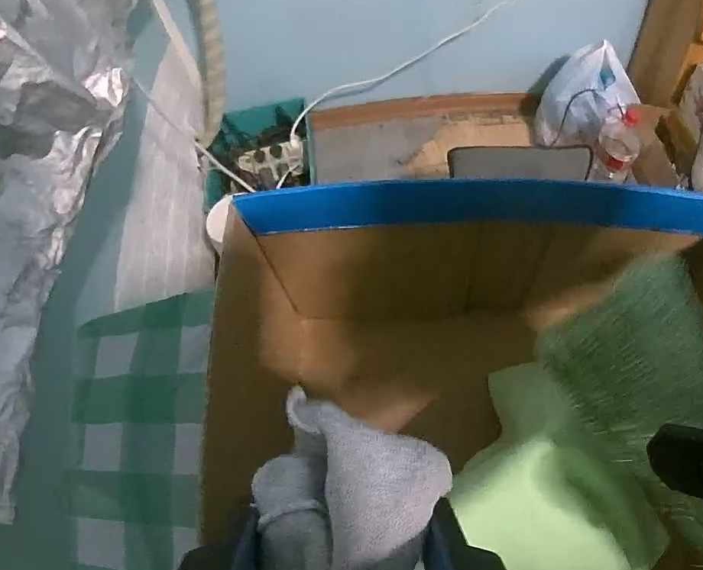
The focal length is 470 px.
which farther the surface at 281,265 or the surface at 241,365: surface at 281,265
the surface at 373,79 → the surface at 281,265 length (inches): 43.4
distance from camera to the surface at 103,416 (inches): 9.7
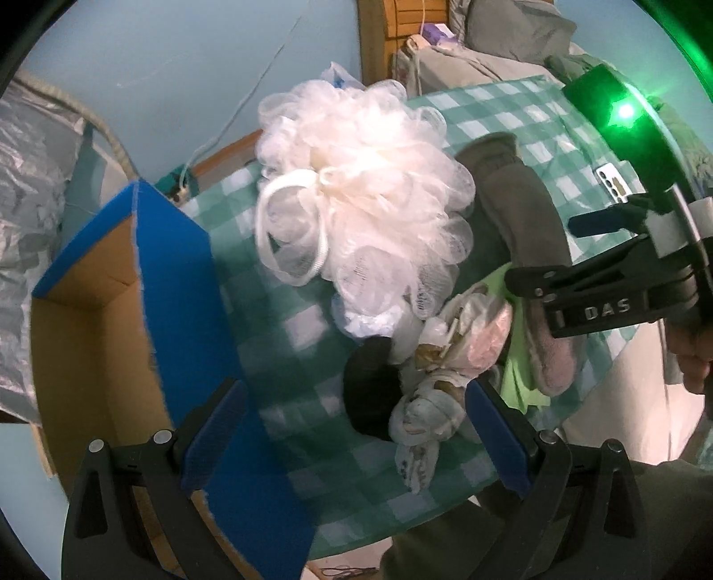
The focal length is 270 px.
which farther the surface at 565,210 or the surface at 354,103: surface at 565,210
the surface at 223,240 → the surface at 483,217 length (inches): 10.1
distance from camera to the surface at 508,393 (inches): 6.5
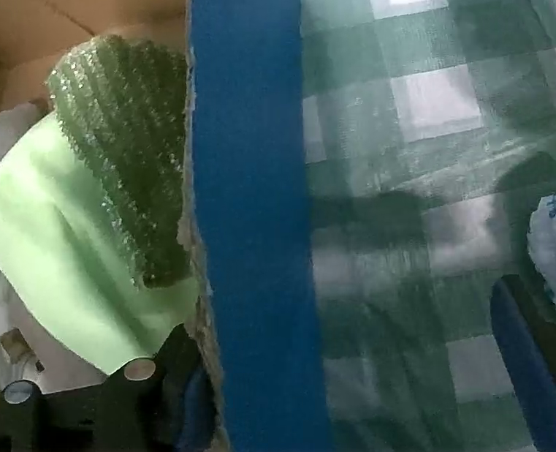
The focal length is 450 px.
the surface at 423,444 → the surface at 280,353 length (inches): 3.9
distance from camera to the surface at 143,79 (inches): 6.7
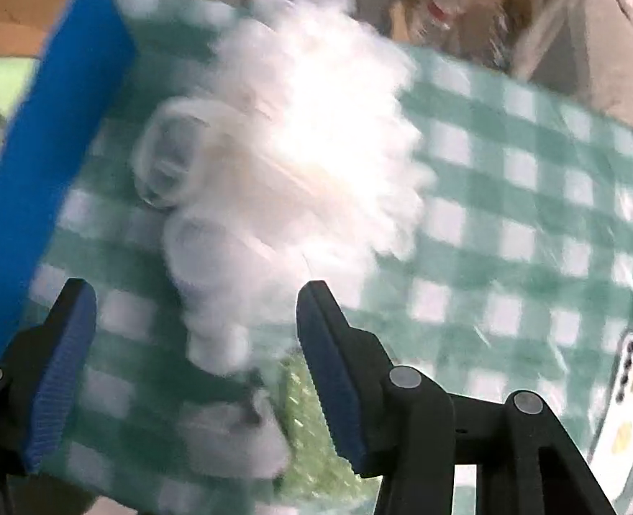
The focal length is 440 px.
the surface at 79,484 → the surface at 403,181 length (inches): 11.4
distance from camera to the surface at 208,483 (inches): 10.7
